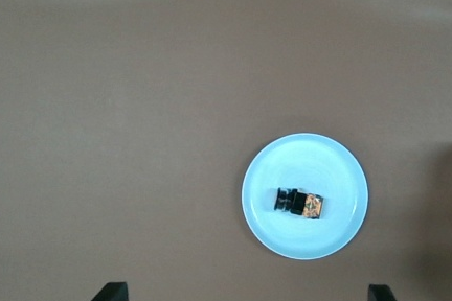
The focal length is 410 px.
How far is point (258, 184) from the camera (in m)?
0.610
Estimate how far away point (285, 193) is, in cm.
59.4
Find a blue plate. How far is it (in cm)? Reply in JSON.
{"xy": [308, 162], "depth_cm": 61.4}
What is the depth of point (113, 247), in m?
0.605
